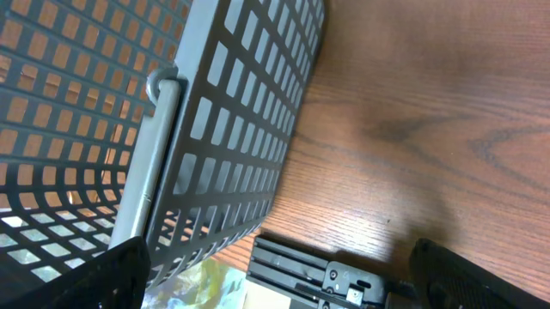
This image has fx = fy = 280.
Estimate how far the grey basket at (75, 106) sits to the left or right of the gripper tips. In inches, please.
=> 8.2 left
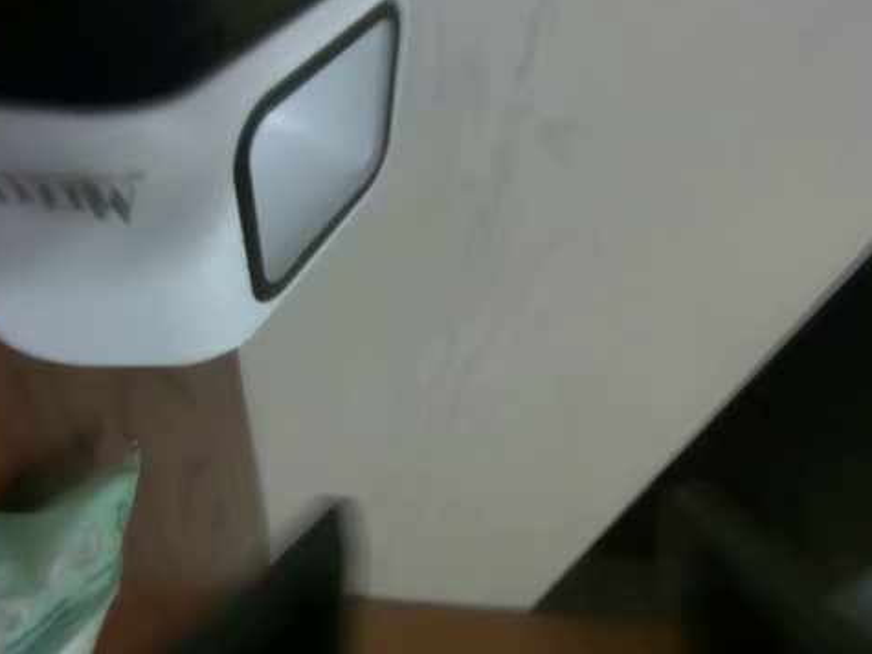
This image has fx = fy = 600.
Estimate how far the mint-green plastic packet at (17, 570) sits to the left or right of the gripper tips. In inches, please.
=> 5.0 left
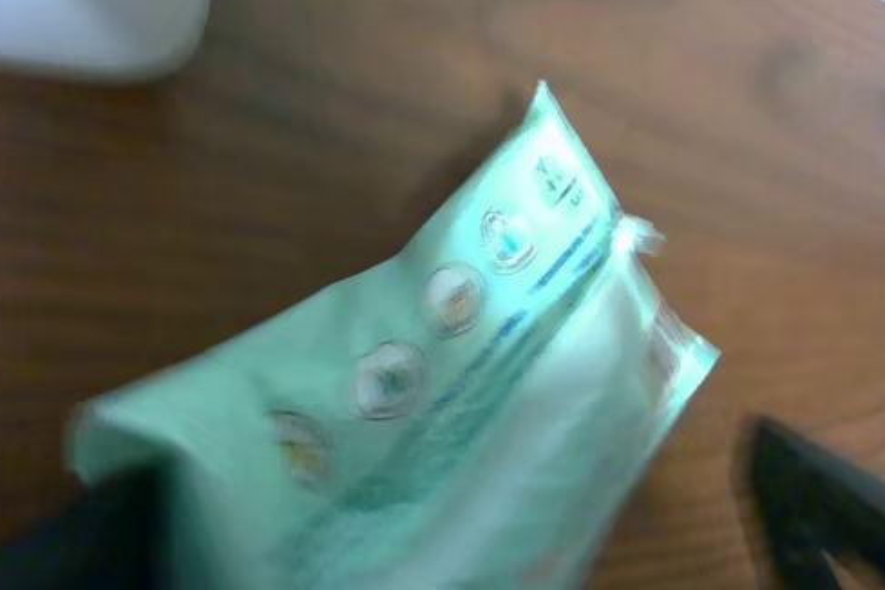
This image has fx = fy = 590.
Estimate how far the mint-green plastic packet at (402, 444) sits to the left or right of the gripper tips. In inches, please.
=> 0.4 left
